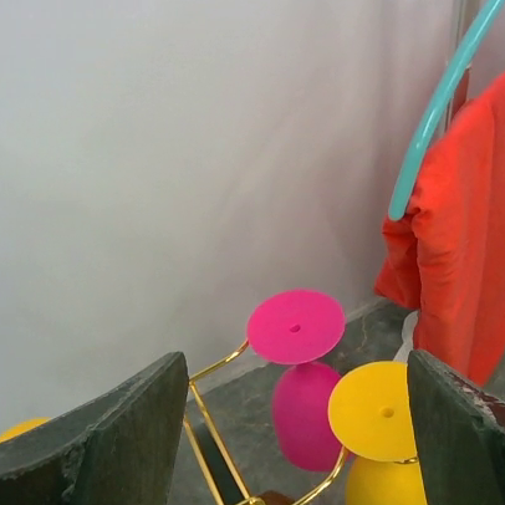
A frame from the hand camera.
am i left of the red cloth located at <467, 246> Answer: yes
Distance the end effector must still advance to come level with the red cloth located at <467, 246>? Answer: ~7.2 in
